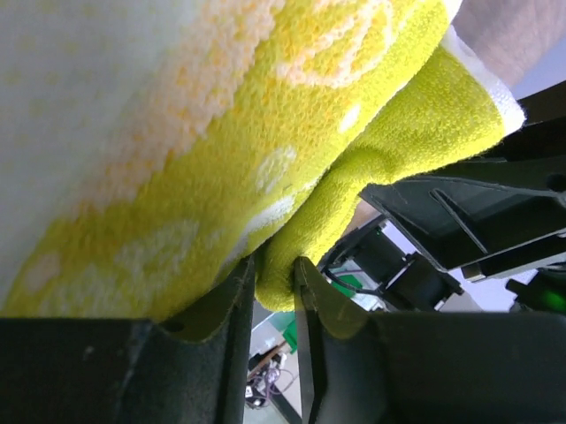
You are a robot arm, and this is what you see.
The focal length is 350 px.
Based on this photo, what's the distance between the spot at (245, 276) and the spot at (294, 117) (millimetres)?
53 millimetres

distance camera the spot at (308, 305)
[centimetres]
8.5 centimetres

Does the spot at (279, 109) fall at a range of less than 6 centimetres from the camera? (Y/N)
N

